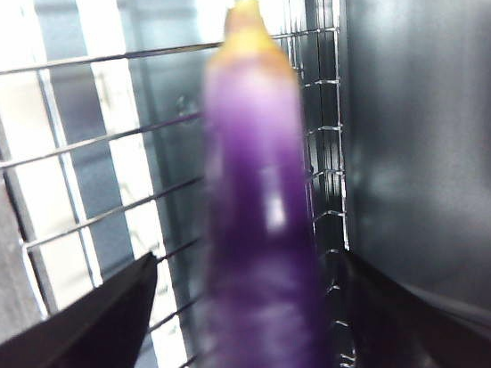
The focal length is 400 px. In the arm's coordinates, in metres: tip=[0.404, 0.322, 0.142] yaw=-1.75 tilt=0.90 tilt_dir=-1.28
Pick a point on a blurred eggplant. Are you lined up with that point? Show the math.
Blurred eggplant: at (262, 222)
Going straight down, the gripper lands at: (80, 224)
Offset right in the image ≈ 0.016 m
Offset up in the image ≈ 0.010 m
Image right, in the arm's axes = (cos(yaw), sin(yaw)) = (cos(-1.75), sin(-1.75)) = (-0.178, -0.984)
Image up, in the arm's axes = (-sin(yaw), cos(yaw)) = (0.984, -0.178)
Move = offset right × image right + offset up × image up = 0.016 × (-0.178, -0.984) + 0.010 × (0.984, -0.178) = (0.007, -0.018) m
Goal = tip + move = (0.404, 0.322) + (0.007, -0.018) = (0.411, 0.304) m
Length of the move = √(0.007² + (-0.018)²) = 0.019 m
Lined up (within 0.02 m)? 0.019 < 0.02, so yes
